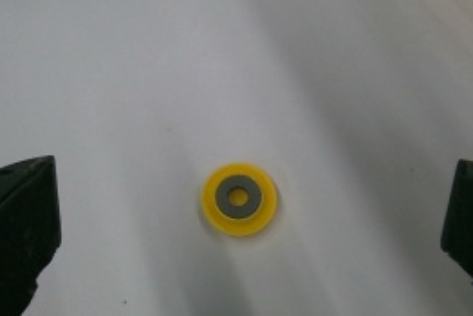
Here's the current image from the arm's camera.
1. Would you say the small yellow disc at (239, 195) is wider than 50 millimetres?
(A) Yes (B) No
B
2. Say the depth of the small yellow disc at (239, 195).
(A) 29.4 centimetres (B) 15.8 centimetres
B
